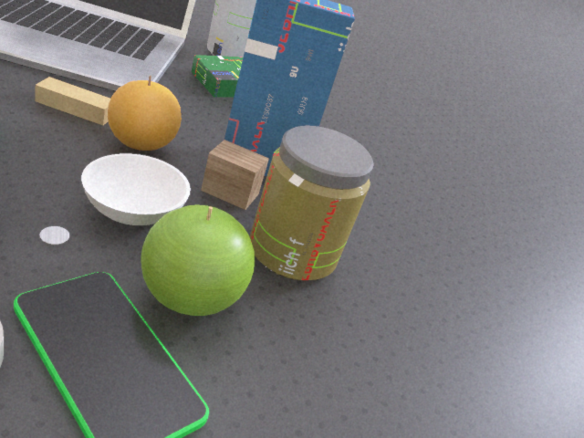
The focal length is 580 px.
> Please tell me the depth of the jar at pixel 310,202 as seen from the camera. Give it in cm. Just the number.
44.6
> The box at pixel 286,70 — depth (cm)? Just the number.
55.6
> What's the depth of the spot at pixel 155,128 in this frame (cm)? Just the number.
56.3
